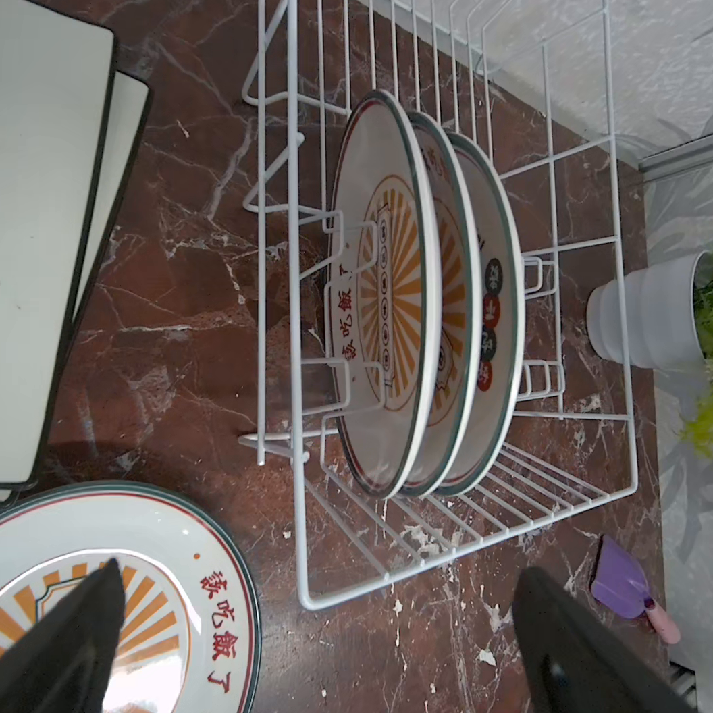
1. how far r the fingers from the orange sunburst design located at (389,287)
[A] 15.5 cm [B] 49.0 cm [C] 22.8 cm [D] 33.4 cm
[A]
